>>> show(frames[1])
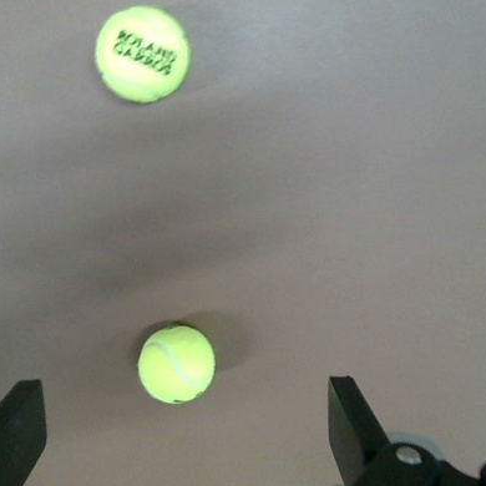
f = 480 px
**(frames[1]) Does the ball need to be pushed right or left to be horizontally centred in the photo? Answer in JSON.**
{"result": "right"}

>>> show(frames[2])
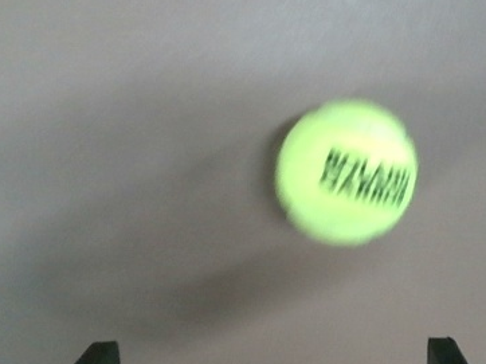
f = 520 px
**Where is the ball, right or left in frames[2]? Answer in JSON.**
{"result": "right"}

